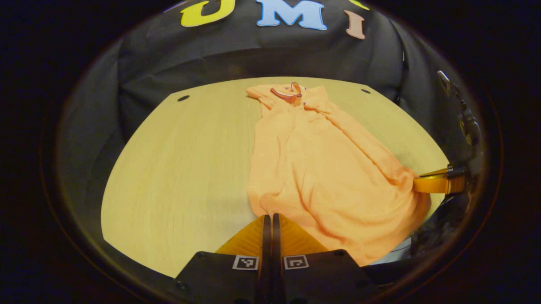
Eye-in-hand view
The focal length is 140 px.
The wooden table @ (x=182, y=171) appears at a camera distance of 0.22 metres.
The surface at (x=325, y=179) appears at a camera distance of 0.20 metres.
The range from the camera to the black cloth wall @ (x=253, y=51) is 0.52 metres.
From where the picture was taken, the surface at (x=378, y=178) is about 0.20 metres away.
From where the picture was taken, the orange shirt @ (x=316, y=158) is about 0.24 metres away.
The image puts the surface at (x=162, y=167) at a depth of 0.23 metres.
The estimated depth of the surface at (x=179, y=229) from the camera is 0.14 metres.
